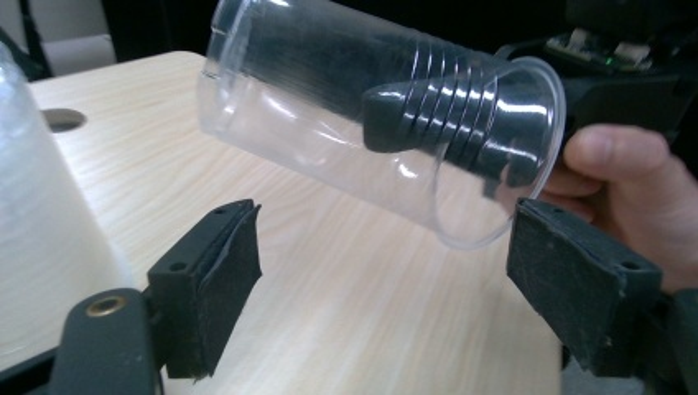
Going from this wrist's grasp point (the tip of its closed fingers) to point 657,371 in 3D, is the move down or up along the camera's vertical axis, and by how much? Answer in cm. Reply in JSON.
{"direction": "down", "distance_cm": 2.4}

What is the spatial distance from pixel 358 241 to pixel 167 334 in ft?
0.86

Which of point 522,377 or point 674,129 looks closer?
point 674,129

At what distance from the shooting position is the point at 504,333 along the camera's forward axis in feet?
0.94

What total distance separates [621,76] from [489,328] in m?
0.21

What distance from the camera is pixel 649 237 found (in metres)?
0.17

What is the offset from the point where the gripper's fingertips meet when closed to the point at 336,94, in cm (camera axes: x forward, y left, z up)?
(1.1, 1.4, 4.3)

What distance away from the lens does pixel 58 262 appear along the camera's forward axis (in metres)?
0.11

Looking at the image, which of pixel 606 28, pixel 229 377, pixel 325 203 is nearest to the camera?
pixel 606 28

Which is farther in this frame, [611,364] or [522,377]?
[522,377]

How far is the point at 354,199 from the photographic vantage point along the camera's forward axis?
373 mm

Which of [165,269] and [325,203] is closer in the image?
[165,269]

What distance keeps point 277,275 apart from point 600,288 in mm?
240

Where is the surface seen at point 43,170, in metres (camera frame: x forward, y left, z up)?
(0.102, 0.088, 0.008)

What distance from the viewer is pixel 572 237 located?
0.252ft

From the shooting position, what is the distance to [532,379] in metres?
0.26

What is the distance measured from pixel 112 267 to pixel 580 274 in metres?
0.16

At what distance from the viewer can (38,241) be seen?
10.5cm

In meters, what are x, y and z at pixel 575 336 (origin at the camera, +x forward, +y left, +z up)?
(0.076, -0.048, -0.030)

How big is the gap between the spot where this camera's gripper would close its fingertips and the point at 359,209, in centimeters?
24.9

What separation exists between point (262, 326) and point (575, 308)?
0.695ft

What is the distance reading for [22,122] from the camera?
92 millimetres

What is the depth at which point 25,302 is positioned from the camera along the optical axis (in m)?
0.11

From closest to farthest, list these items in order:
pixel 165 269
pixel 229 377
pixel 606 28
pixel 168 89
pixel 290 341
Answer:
pixel 165 269 → pixel 606 28 → pixel 229 377 → pixel 290 341 → pixel 168 89

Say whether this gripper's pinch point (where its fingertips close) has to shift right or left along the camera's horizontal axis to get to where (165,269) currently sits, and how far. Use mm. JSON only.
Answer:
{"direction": "left", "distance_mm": 44}

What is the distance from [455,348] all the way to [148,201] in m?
0.28

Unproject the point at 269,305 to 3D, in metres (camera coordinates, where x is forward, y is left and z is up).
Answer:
(0.260, 0.058, -0.078)
